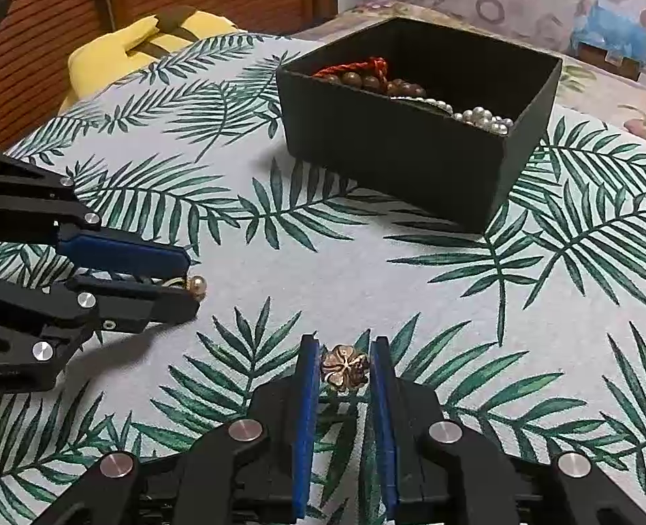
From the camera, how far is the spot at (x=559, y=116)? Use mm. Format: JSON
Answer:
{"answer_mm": 261}
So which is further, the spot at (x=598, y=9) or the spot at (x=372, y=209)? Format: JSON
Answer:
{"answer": "spot at (x=598, y=9)"}
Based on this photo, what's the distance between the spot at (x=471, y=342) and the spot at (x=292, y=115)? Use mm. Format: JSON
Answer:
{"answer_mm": 151}
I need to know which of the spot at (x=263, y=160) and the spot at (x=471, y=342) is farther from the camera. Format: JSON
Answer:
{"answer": "spot at (x=263, y=160)"}
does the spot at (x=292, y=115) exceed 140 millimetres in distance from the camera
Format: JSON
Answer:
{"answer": true}
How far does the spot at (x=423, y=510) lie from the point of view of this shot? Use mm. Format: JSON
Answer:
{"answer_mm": 67}
